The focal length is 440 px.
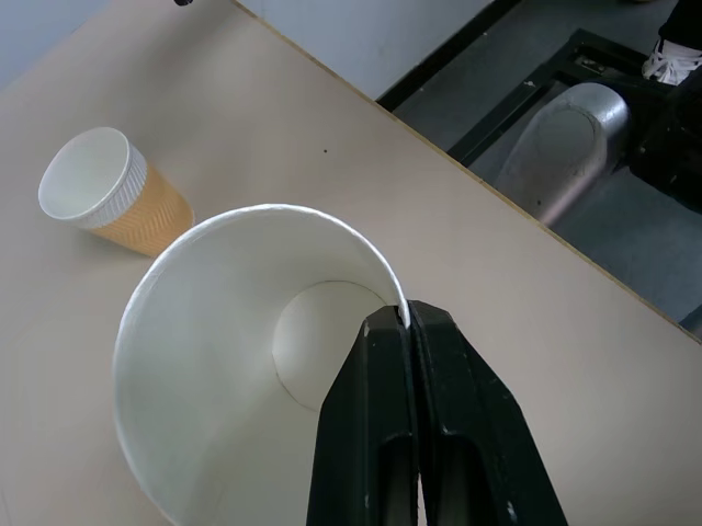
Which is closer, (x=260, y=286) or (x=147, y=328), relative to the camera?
(x=147, y=328)

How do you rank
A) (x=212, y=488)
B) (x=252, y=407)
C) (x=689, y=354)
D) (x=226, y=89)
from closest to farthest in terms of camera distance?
1. (x=212, y=488)
2. (x=252, y=407)
3. (x=689, y=354)
4. (x=226, y=89)

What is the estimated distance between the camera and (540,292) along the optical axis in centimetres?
26.5

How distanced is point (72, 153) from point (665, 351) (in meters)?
0.38

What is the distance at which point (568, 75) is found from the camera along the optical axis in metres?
0.94

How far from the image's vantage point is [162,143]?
372mm

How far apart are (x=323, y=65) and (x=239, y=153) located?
0.10 meters

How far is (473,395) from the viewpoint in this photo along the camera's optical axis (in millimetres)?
66

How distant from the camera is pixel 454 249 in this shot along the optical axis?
286 millimetres

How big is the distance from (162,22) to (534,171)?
0.40 meters

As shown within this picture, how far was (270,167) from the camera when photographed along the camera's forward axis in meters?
0.34

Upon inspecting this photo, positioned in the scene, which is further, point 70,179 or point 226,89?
point 226,89

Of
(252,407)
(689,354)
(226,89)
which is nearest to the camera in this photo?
(252,407)

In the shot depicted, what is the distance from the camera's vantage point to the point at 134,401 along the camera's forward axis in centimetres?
10.3

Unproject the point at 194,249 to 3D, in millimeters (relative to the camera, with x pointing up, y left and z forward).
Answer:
(4, 40, 110)

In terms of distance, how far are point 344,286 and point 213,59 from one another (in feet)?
1.09

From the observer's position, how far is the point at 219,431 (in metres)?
0.12

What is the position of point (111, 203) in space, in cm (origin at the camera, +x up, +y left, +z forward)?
(3.7, 14.6, 26.1)

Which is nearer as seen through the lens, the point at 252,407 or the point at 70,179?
the point at 252,407

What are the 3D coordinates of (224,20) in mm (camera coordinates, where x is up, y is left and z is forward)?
(238, 123, 416)

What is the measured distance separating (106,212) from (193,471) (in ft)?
0.69

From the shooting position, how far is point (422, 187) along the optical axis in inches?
12.05

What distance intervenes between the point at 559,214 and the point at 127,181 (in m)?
0.37
